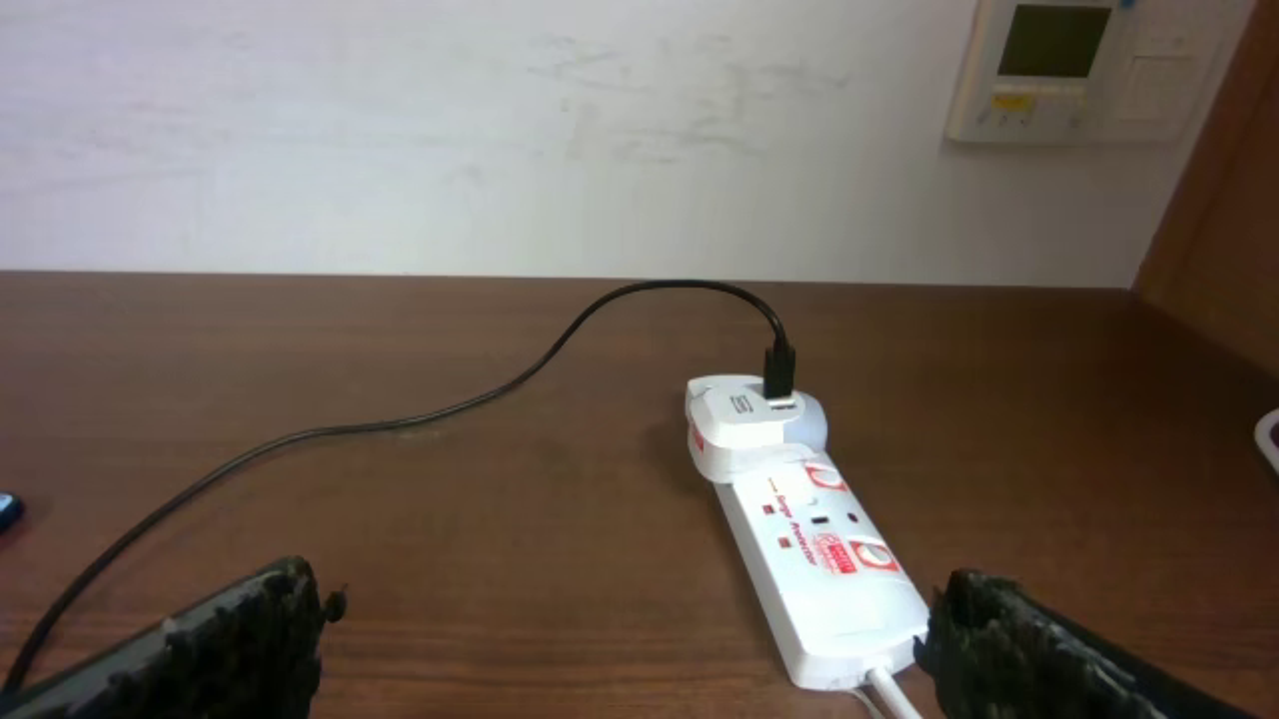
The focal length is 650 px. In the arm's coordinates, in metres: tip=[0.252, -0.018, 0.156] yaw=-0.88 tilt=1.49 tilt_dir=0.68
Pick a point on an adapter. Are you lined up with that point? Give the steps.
Adapter: pixel (758, 422)
Spot straight below the gripper: below the image
Gap right in the image ≈ 0.066 m
Gap up in the image ≈ 0.208 m
Image right, in the arm's axes = (cos(yaw), sin(yaw)) = (cos(-0.88), sin(-0.88)) = (0.637, -0.771)
Image up, in the arm's axes = (-sin(yaw), cos(yaw)) = (0.771, 0.637)
Move = gap right · image right + gap up · image up = 0.066 · (0.637, -0.771) + 0.208 · (0.771, 0.637) = (0.202, 0.082) m
Target = tip + move = (0.252, -0.018) + (0.202, 0.082) = (0.454, 0.064) m
Length of the move = √(0.202² + 0.082²) = 0.218 m
Lined up (within 0.02 m)? 0.218 ≥ 0.02, so no
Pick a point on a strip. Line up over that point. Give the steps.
Strip: pixel (816, 562)
Spot straight below the gripper: below the image
Gap right in the image ≈ 0.085 m
Gap up in the image ≈ 0.144 m
Image right, in the arm's axes = (cos(yaw), sin(yaw)) = (cos(-0.88), sin(-0.88)) = (0.637, -0.771)
Image up, in the arm's axes = (-sin(yaw), cos(yaw)) = (0.771, 0.637)
Move = gap right · image right + gap up · image up = 0.085 · (0.637, -0.771) + 0.144 · (0.771, 0.637) = (0.165, 0.026) m
Target = tip + move = (0.252, -0.018) + (0.165, 0.026) = (0.417, 0.008) m
Length of the move = √(0.165² + 0.026²) = 0.167 m
Lined up before the move (within 0.02 m)? 0.167 ≥ 0.02, so no
